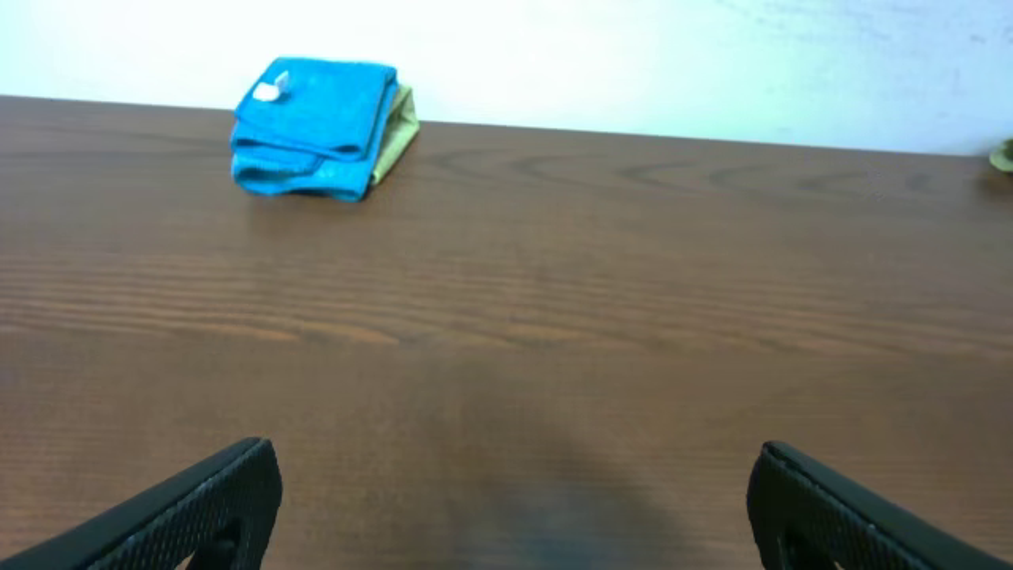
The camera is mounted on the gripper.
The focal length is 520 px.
Query: How wide do my fingers need to spread to hold the cloth at (307, 135)? Report lengths in cm.
Result: 12.0 cm
Query: What's the distance from my viewpoint to the cloth at (307, 135)? Report lengths in cm.
Result: 43.5 cm
